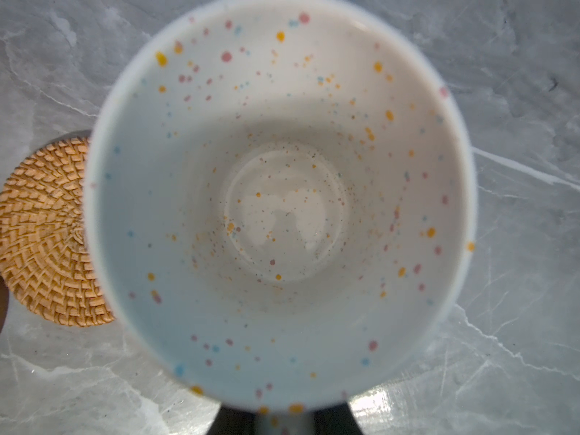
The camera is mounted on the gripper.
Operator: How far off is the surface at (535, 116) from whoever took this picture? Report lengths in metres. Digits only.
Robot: 0.161
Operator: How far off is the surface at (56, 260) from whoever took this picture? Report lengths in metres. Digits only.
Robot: 0.149
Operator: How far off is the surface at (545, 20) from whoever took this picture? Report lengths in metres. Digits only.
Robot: 0.162
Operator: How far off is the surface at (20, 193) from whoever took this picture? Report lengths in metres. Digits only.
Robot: 0.147
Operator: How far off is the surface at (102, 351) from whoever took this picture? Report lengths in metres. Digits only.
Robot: 0.154
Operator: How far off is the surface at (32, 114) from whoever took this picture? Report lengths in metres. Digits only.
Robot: 0.154
